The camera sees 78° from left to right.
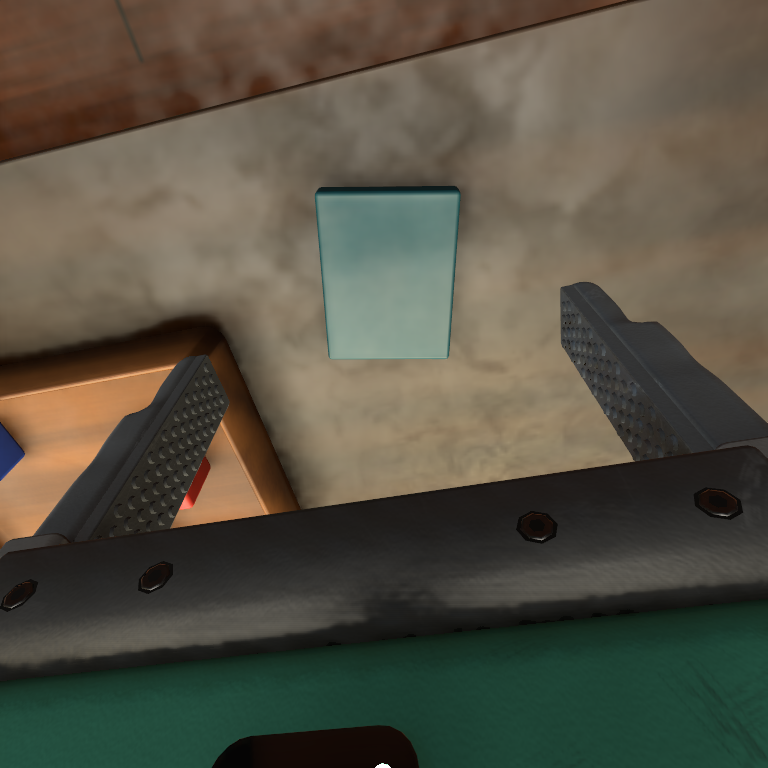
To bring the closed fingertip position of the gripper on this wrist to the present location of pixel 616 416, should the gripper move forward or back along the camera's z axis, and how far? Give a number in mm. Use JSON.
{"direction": "back", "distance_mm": 41}

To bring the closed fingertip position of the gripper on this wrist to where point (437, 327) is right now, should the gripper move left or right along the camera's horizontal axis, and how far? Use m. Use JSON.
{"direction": "right", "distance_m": 0.027}

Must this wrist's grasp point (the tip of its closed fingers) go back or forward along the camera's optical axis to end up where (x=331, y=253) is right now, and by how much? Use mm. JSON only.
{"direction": "forward", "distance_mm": 61}

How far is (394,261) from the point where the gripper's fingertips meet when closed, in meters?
0.077

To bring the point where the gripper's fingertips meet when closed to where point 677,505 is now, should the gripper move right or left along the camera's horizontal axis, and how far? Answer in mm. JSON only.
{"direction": "right", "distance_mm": 35}

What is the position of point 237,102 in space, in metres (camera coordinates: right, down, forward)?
(-0.059, -0.114, 0.193)

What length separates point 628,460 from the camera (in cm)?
29.4

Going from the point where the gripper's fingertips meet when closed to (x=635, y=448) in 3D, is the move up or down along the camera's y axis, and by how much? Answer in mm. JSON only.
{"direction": "down", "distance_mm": 25}

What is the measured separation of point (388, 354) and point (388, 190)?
0.078 m

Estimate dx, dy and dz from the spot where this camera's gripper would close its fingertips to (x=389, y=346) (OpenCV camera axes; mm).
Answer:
(3, -8, 87)

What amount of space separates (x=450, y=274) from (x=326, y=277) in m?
0.057

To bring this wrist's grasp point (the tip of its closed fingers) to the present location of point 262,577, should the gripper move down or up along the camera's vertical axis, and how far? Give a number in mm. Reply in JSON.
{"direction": "down", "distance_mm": 36}

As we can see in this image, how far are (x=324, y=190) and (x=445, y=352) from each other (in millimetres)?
95

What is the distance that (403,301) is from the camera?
0.741 feet

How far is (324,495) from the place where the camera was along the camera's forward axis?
314mm

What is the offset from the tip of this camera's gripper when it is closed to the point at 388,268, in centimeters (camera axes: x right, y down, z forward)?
(0.3, -4.1, 6.5)

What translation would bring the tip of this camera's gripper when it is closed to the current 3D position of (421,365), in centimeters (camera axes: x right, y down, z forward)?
(2.1, 0.1, 10.7)

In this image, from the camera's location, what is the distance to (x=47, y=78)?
0.834 metres

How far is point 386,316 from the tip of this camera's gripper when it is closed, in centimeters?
8.1

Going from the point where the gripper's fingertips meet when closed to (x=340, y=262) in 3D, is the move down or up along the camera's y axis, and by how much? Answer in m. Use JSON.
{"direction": "up", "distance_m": 0.044}
